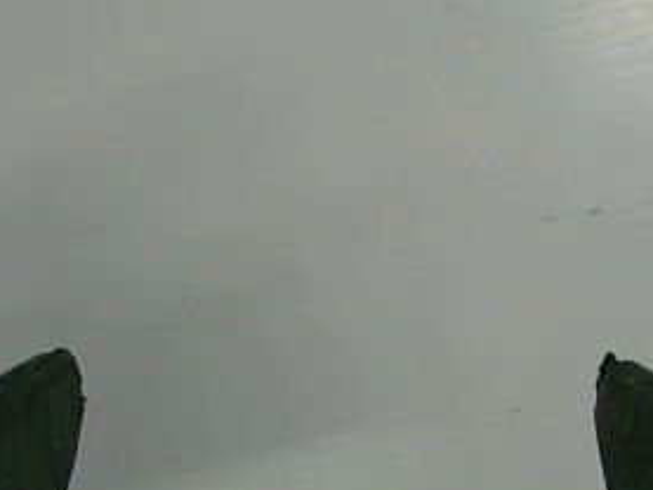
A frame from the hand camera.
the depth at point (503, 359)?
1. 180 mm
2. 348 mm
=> 2
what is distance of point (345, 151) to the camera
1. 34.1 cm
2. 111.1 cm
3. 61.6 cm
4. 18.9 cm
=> 1
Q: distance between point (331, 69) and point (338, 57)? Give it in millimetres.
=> 5 mm
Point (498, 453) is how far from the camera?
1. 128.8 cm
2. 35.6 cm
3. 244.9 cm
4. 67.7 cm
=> 2
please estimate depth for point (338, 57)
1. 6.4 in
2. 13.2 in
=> 2
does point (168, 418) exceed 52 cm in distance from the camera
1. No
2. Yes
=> 1
